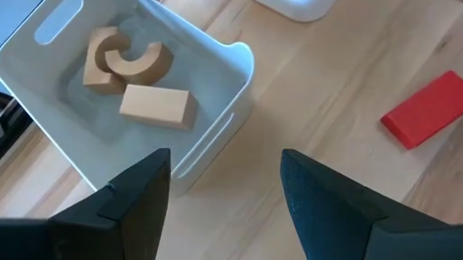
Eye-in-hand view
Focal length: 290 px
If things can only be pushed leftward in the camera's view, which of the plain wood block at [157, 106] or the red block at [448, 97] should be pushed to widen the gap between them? the plain wood block
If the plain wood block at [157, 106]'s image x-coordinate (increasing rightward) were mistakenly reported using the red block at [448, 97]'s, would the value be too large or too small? too large
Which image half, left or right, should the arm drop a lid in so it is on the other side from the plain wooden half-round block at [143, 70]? right
